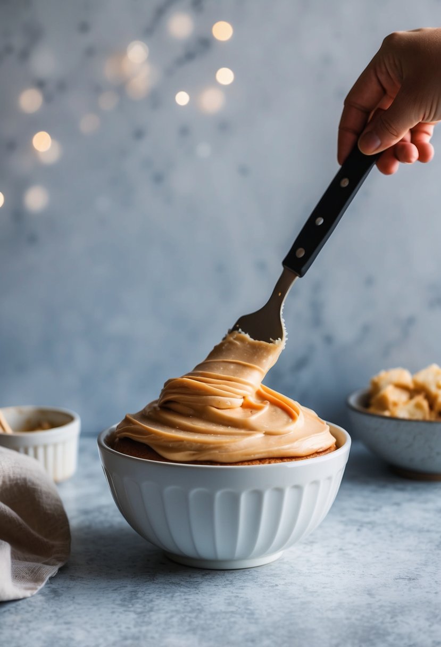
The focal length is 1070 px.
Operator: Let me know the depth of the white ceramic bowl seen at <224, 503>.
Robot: 644 millimetres
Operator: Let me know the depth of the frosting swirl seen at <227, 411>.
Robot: 672 millimetres
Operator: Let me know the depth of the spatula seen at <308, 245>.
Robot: 724 millimetres
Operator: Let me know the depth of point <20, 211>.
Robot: 977 millimetres
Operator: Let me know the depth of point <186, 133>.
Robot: 966 millimetres
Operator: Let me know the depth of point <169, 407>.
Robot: 688 millimetres
